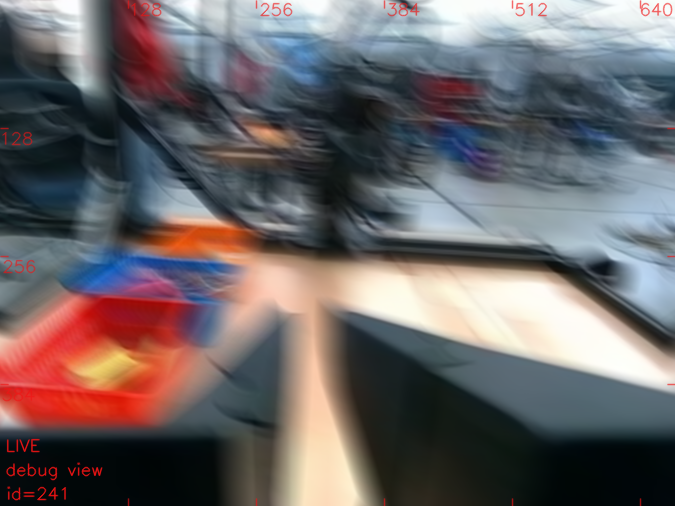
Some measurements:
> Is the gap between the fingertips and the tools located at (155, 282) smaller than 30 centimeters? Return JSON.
{"result": false}
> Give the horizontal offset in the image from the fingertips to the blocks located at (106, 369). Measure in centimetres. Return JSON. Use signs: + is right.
{"right_cm": -14.9}
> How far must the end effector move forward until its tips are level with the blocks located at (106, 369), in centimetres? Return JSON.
{"result_cm": 22.5}
